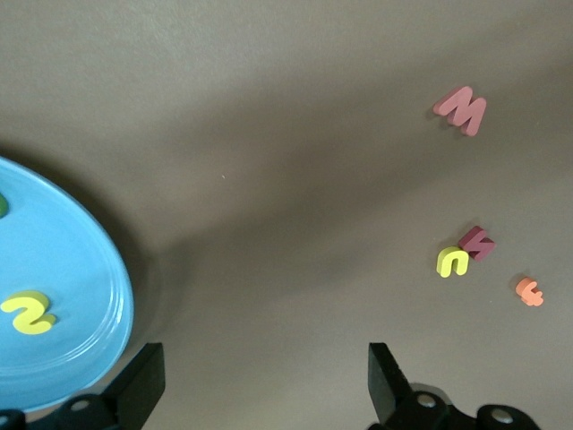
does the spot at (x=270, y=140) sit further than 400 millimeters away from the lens No
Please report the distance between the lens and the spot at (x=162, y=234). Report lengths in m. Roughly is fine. 0.24 meters
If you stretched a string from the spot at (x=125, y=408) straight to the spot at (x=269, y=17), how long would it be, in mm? 203 millimeters
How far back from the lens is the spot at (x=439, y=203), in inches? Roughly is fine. 10 inches
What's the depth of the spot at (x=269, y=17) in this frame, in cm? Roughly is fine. 20 centimeters
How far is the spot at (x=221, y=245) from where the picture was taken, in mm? 249 millimeters
